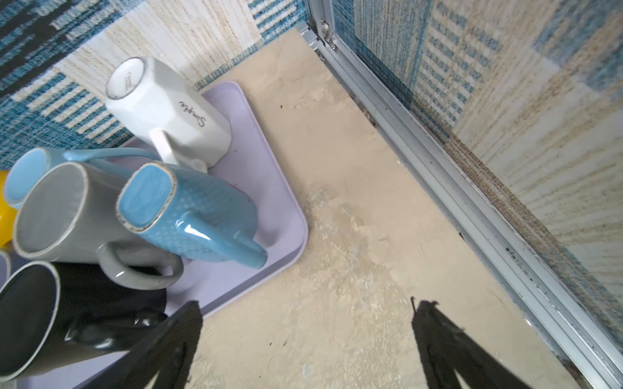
Prompt: Which is more near to the fingers, the teal floral mug at (182,208) or the black mug at (72,318)? Tell me briefly.
Response: the teal floral mug

Prompt: Operator check: the grey mug at (68,227) left or right of TCP? Tell me briefly.
Response: Should be left.

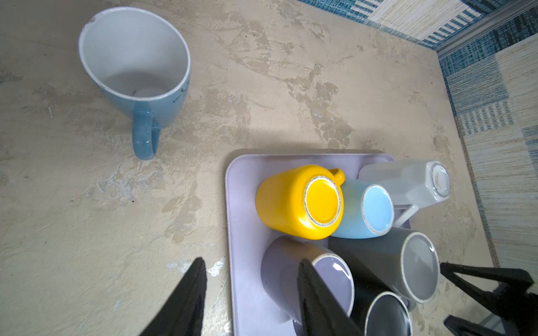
Prompt: Operator check: the blue mug at (368,208) left or right of TCP? Tell me briefly.
Response: Should be right.

